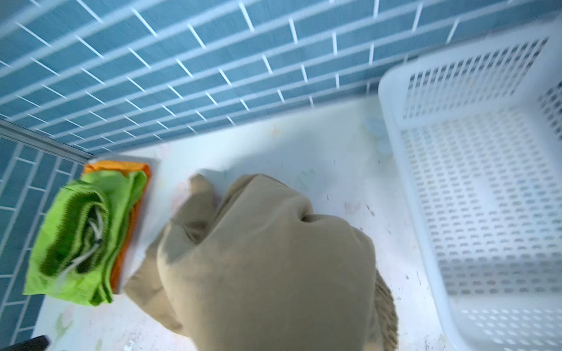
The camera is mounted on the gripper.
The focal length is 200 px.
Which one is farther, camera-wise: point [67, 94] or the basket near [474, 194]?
Point [67, 94]
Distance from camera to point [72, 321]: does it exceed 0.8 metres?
No
